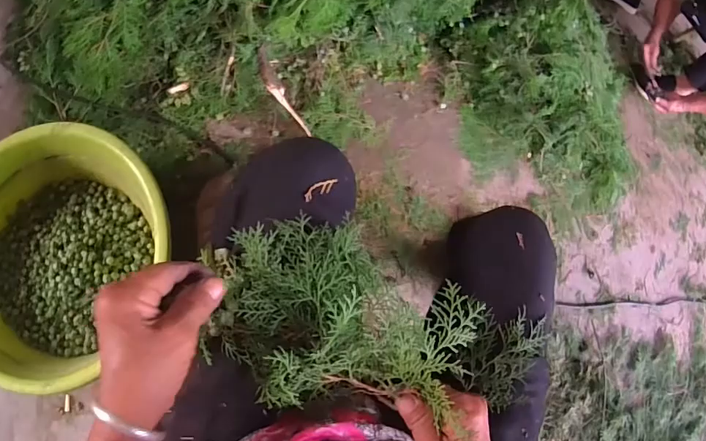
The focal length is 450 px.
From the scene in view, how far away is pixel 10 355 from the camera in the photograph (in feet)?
1.901

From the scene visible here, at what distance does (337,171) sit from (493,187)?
2.018ft

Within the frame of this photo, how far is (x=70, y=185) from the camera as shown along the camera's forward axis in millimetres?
754

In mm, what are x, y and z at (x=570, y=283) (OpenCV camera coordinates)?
(505, 120, 937)

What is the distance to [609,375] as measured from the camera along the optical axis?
867mm

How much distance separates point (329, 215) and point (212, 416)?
0.209 meters

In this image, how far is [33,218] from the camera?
2.333ft

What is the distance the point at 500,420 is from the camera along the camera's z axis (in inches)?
15.05

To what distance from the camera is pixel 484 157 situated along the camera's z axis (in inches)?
37.82

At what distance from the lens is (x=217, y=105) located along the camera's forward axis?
89.2cm

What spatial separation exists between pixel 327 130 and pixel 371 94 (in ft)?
0.466

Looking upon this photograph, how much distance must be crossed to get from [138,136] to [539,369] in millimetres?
828

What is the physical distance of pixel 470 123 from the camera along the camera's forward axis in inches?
39.56

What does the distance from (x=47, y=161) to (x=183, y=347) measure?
671 mm

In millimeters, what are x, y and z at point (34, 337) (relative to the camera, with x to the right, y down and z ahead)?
(-582, 208, 661)

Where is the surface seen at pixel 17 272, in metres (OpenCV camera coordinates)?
(-0.628, 0.083, 0.676)

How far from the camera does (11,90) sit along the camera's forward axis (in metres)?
0.823
